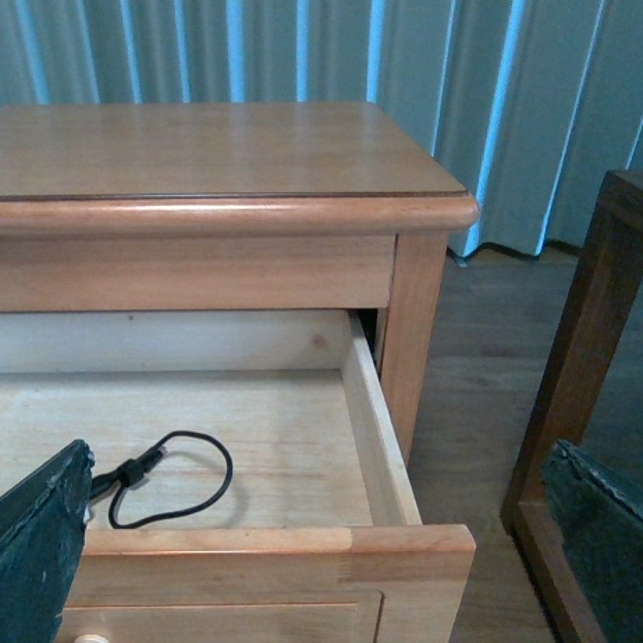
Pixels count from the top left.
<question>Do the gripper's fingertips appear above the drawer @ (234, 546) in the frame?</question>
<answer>yes</answer>
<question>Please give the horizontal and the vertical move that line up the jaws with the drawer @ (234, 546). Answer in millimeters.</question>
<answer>left by 21; down by 139</answer>
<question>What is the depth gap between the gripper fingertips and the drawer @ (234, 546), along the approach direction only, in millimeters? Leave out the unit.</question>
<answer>91</answer>
